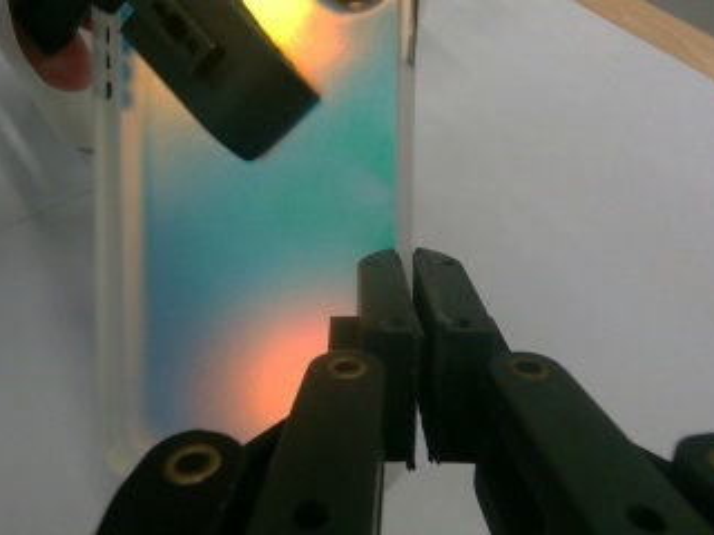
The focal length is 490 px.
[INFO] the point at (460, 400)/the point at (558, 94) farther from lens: point at (558, 94)
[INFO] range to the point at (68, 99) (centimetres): 24
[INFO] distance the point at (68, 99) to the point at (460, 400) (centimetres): 25
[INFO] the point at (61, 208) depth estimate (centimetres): 26
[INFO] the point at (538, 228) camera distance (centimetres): 27
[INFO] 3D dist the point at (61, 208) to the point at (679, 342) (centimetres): 32
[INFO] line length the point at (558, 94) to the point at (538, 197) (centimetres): 10
